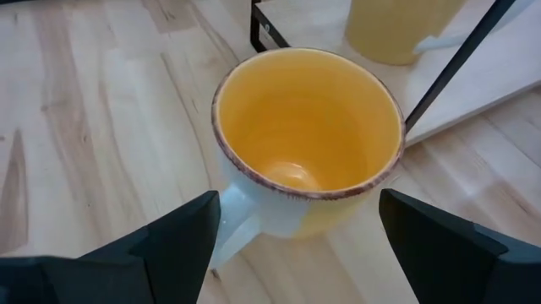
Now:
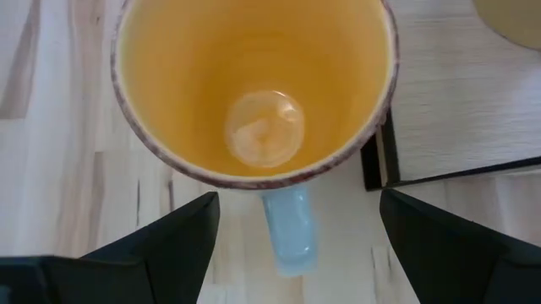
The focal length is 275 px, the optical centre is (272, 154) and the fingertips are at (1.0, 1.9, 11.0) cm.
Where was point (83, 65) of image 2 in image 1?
[80, 177]
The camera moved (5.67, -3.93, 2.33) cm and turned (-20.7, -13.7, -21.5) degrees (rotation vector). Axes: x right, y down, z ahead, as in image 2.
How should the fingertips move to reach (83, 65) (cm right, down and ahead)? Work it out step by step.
Match in image 1: (80, 177)
Lens distortion: small
With the camera's turn undone = (80, 177) rotated by (20.7, 13.7, 21.5) degrees = (177, 23)
Shift in x = 177 - 83 = 94 px
Pixels from centre = 177 - 272 = -95 px
Depth = (focal length · move right - pixels from centre · move ahead) / shift = (275 · 5.67 - (-95) · 2.33) / 94 = (1559.25 - (-221.35)) / 94 = 1780.6 / 94 = 18.9 cm
Right of the camera ≈ -13.2 cm
Down from the camera ≈ -6.2 cm
From the fingertips = (right, down, depth) - fingertips = (-13.2, -6.2, 18.9) - (1.0, 1.9, 11.0) = (-14.2, -8.1, 7.9) cm
Would the fingertips close on that exact spot? no
